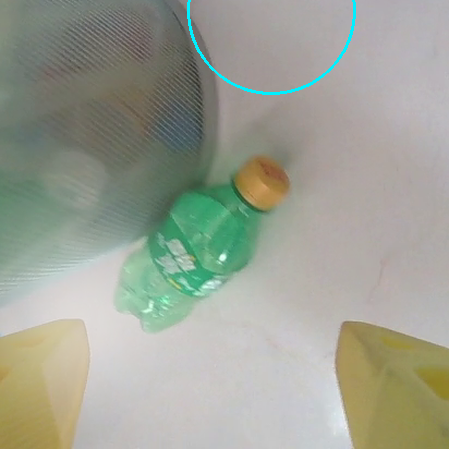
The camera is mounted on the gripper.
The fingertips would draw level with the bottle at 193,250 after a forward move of 0.15 m.
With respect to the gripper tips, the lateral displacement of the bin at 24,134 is 0.08 m left.
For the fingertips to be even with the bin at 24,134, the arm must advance 0.10 m.
